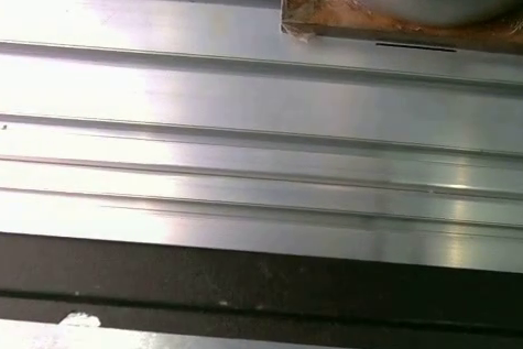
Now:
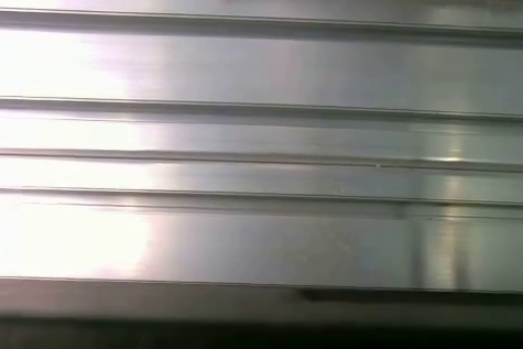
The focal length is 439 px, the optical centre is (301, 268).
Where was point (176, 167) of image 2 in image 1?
[253, 185]
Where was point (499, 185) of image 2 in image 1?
[515, 211]
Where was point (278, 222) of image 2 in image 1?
[334, 233]
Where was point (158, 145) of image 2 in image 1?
[239, 166]
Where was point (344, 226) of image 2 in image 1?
[388, 238]
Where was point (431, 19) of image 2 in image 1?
[465, 74]
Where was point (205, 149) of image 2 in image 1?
[277, 170]
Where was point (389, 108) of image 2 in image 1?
[428, 144]
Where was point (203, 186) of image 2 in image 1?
[274, 201]
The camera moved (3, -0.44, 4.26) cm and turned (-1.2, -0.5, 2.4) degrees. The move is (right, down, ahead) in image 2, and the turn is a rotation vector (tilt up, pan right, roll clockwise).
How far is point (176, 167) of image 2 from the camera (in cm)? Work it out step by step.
Match in image 1: (253, 185)
Lens distortion: small
Without the rotation = (253, 185) rotated by (1.2, 0.5, -2.4) degrees = (253, 178)
Disparity in x = 253 − 176 = 77 px
Pixels from centre = 253 − 301 = -48 px
Depth = (focal length × move right − pixels from centre × move ahead) ÷ disparity = (439 × 3 − (-48) × 4.26) ÷ 77 = (1317 − (-204.48)) ÷ 77 = 1521.48 ÷ 77 = 19.8 cm
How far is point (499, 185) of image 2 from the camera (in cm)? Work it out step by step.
Match in image 1: (515, 211)
Lens distortion: small
Without the rotation = (515, 211) rotated by (1.2, 0.5, -2.4) degrees = (518, 192)
Disparity in x = 518 − 499 = 19 px
Pixels from centre = 518 − 301 = 217 px
Depth = (focal length × move right − pixels from centre × move ahead) ÷ disparity = (439 × 3 − 217 × 4.26) ÷ 19 = (1317 − 924.42) ÷ 19 = 392.58 ÷ 19 = 20.7 cm
